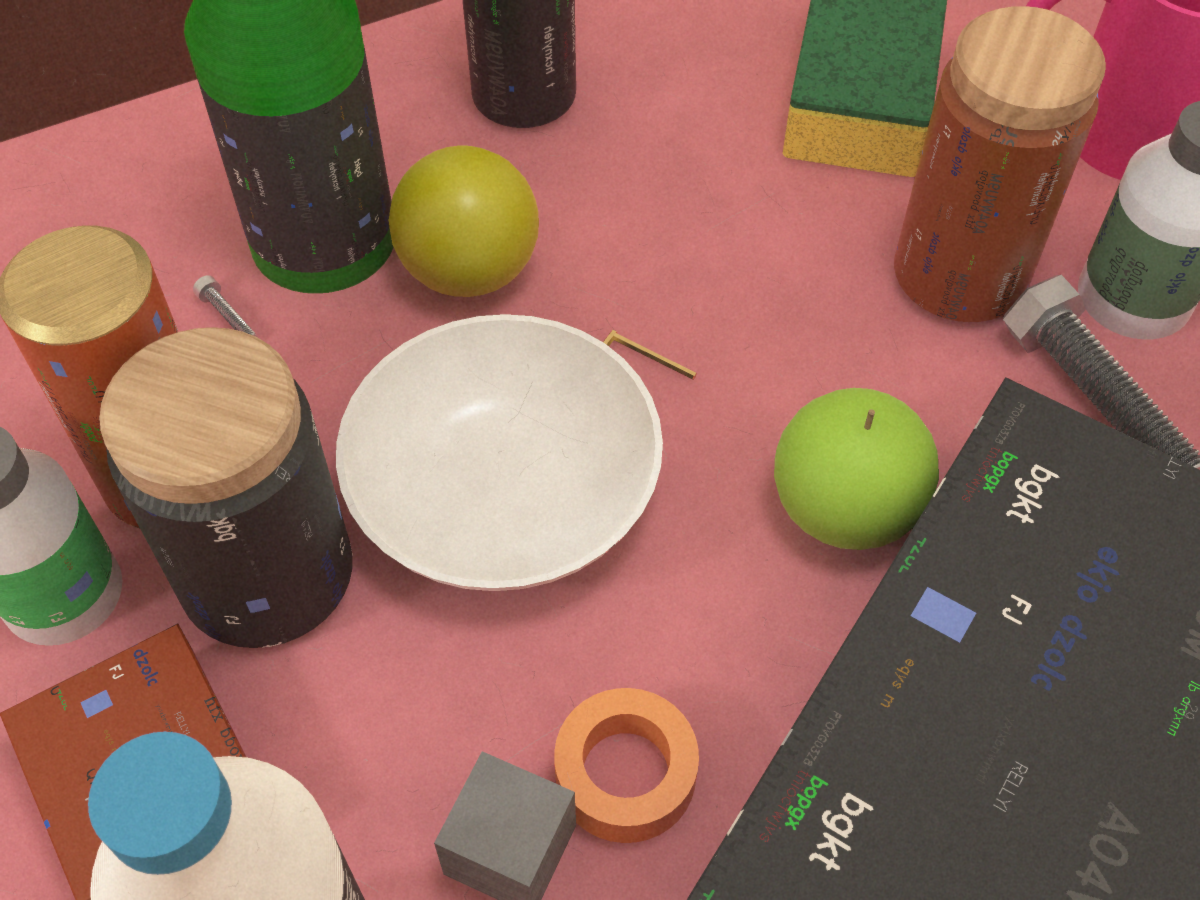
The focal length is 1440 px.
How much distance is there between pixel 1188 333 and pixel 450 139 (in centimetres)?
36.2

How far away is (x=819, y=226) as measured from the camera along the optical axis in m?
0.687

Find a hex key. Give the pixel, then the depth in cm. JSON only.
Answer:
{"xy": [648, 353], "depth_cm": 64.2}

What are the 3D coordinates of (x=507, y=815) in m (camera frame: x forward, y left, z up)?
(0.494, 0.032, -0.125)

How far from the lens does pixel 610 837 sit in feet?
1.711

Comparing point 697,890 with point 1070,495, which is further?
point 1070,495

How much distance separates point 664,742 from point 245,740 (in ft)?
0.521

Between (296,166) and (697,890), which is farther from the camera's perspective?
(296,166)

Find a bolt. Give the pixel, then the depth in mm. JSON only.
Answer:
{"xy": [1091, 365], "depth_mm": 614}

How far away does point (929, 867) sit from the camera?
0.467 m

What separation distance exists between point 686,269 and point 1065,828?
309mm

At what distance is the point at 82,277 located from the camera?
1.629 feet

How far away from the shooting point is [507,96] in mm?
701

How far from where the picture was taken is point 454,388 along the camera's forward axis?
2.037 feet

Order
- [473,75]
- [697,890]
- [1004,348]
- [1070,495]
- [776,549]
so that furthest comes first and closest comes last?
[473,75] → [1004,348] → [776,549] → [1070,495] → [697,890]

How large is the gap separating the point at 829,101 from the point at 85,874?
1.501 feet

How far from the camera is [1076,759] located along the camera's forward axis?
48.7 centimetres

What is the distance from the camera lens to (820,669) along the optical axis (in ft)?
1.844

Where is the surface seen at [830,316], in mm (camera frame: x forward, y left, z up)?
(657, -105, 61)
